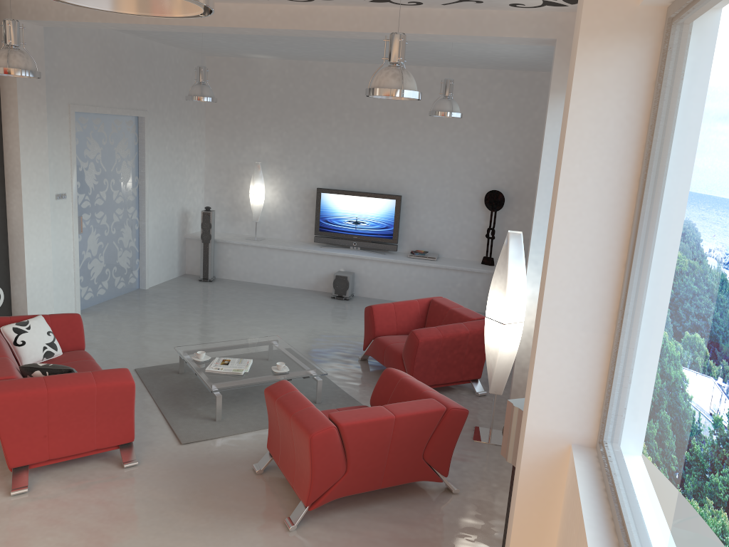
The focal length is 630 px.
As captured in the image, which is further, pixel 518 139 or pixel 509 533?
pixel 518 139

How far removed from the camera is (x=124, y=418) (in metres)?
4.56

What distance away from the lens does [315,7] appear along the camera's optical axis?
542cm

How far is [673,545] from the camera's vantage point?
1.60 m

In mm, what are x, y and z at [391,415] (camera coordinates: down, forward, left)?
(899, 3995, -169)

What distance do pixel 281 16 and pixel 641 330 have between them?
174 inches

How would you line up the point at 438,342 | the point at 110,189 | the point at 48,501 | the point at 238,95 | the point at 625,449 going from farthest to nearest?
1. the point at 238,95
2. the point at 110,189
3. the point at 438,342
4. the point at 48,501
5. the point at 625,449

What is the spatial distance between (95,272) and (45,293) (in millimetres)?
1290

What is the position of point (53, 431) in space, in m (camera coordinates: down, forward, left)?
(1.08, 4.29, 2.11)

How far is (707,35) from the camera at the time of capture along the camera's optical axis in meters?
1.86

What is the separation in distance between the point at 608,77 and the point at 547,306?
944 millimetres

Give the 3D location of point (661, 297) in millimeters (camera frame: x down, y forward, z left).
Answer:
(77, 2035, -956)

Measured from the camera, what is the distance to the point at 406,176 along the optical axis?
9.83m

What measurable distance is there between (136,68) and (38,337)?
14.9 feet

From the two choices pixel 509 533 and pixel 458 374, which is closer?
pixel 509 533

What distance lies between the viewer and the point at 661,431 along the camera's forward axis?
1.84 metres

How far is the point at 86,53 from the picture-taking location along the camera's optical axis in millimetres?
7481

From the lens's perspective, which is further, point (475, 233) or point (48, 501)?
point (475, 233)

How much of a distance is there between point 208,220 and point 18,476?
5981 millimetres

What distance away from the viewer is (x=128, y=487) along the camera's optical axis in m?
4.30

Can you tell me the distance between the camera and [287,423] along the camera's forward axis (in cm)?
413

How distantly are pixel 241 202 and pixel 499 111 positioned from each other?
4409 millimetres

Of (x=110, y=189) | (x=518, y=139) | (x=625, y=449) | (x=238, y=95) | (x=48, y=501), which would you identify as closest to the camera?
(x=625, y=449)
